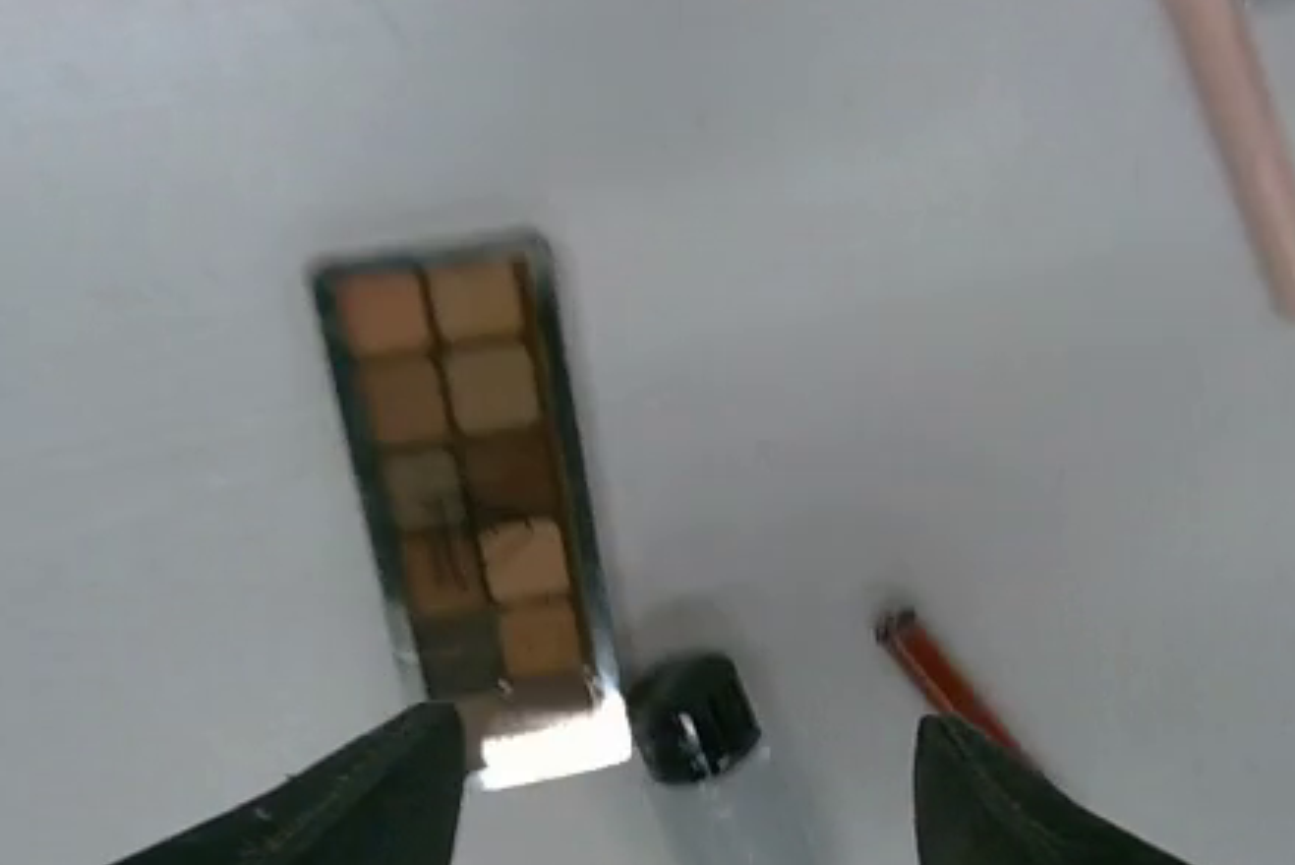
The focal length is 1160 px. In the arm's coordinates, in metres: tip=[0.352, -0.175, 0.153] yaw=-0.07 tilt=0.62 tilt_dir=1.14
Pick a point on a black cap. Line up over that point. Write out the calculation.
Black cap: at (694, 721)
Where the gripper would land: (568, 507)
Error right in the image ~ 0.025 m
Error up in the image ~ -0.047 m
Image right, in the arm's axes = (cos(yaw), sin(yaw)) = (cos(-0.07), sin(-0.07)) = (0.998, -0.070)
Image up, in the arm's axes = (-sin(yaw), cos(yaw)) = (0.070, 0.998)
Move = error right * image right + error up * image up = 0.025 * (0.998, -0.070) + (-0.047) * (0.070, 0.998) = (0.022, -0.049) m
Target = tip + move = (0.352, -0.175) + (0.022, -0.049) = (0.374, -0.224) m
Distance to move = sqrt(0.022**2 + (-0.049)**2) = 0.054 m
Lined up to begin with (within 0.02 m)? 0.054 >= 0.02, so no
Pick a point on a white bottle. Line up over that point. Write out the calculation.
White bottle: at (733, 816)
Where the gripper would land: (568, 507)
Error right in the image ~ 0.034 m
Error up in the image ~ -0.073 m
Image right, in the arm's axes = (cos(yaw), sin(yaw)) = (cos(-0.07), sin(-0.07)) = (0.998, -0.070)
Image up, in the arm's axes = (-sin(yaw), cos(yaw)) = (0.070, 0.998)
Move = error right * image right + error up * image up = 0.034 * (0.998, -0.070) + (-0.073) * (0.070, 0.998) = (0.029, -0.075) m
Target = tip + move = (0.352, -0.175) + (0.029, -0.075) = (0.381, -0.250) m
Distance to move = sqrt(0.029**2 + (-0.075)**2) = 0.080 m
Lined up to begin with (within 0.02 m)? 0.080 >= 0.02, so no
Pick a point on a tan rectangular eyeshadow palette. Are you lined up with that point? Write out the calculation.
Tan rectangular eyeshadow palette: at (446, 346)
Where the gripper would land: (568, 507)
Error right in the image ~ -0.025 m
Error up in the image ~ 0.038 m
Image right, in the arm's axes = (cos(yaw), sin(yaw)) = (cos(-0.07), sin(-0.07)) = (0.998, -0.070)
Image up, in the arm's axes = (-sin(yaw), cos(yaw)) = (0.070, 0.998)
Move = error right * image right + error up * image up = -0.025 * (0.998, -0.070) + 0.038 * (0.070, 0.998) = (-0.022, 0.040) m
Target = tip + move = (0.352, -0.175) + (-0.022, 0.040) = (0.330, -0.135) m
Distance to move = sqrt((-0.022)**2 + 0.040**2) = 0.046 m
Lined up (within 0.02 m)? 0.046 >= 0.02, so no
